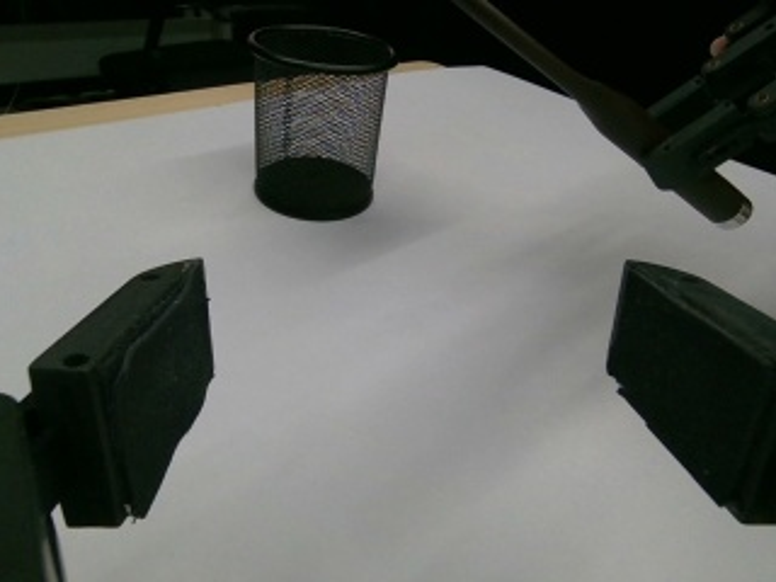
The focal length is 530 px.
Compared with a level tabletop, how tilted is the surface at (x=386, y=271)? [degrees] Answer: 0 degrees
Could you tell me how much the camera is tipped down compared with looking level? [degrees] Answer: 38 degrees
